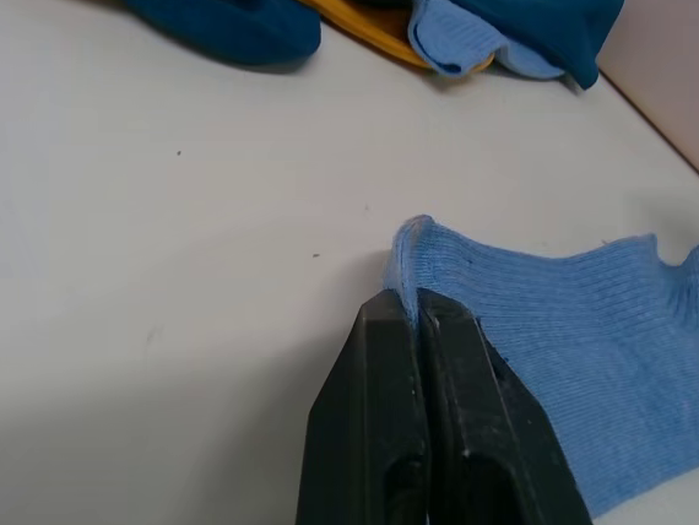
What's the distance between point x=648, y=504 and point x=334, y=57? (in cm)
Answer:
around 20.1 cm
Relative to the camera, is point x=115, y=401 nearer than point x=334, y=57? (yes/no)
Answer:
yes
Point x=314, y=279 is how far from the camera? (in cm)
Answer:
around 12.6 cm
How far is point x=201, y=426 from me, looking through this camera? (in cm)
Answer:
around 9.4 cm
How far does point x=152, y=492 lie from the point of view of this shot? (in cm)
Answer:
around 8.5 cm
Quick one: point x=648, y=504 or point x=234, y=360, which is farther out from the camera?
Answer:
point x=648, y=504
